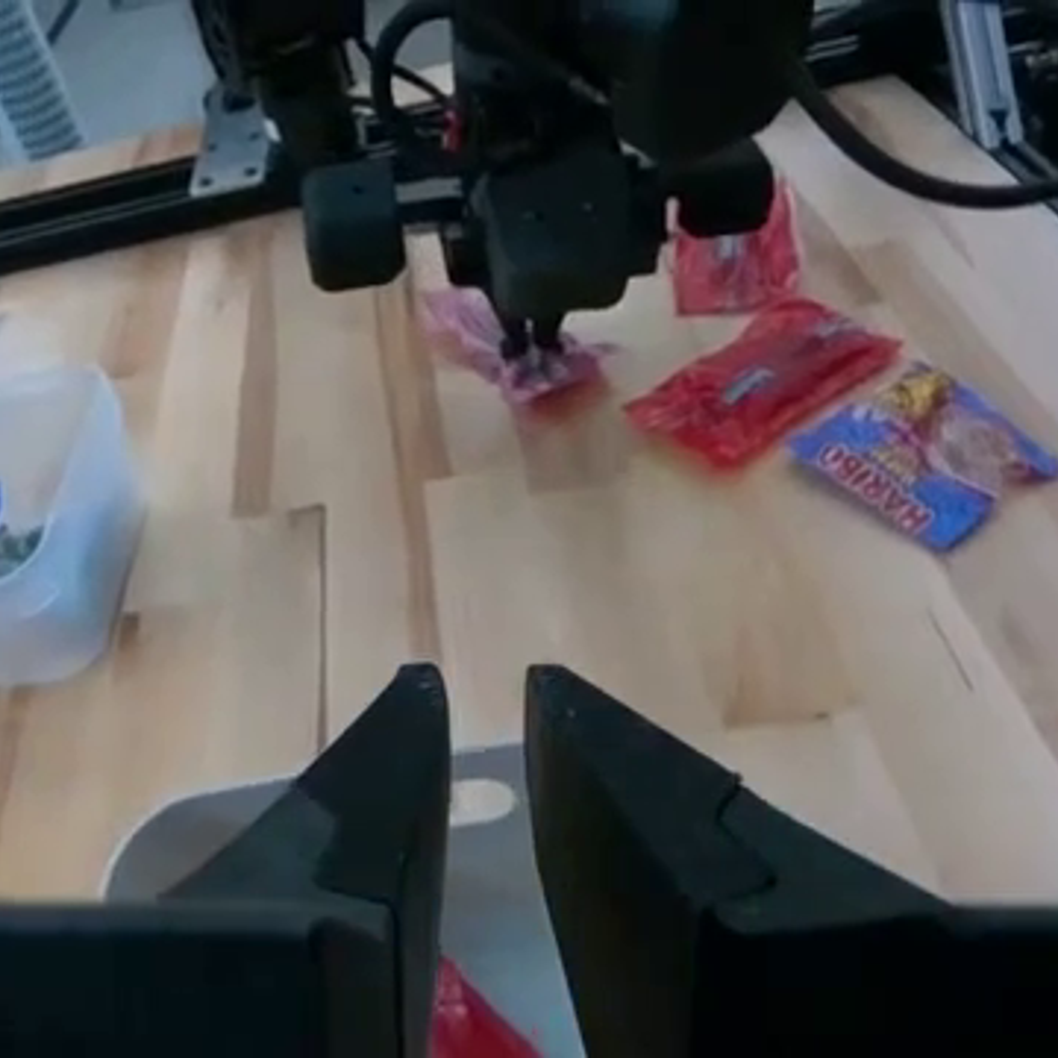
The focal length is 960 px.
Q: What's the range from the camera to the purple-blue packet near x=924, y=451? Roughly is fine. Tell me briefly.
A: Somewhere near 362 mm.
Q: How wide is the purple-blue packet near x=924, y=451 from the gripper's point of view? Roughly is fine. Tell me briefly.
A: Best guess: 68 mm.
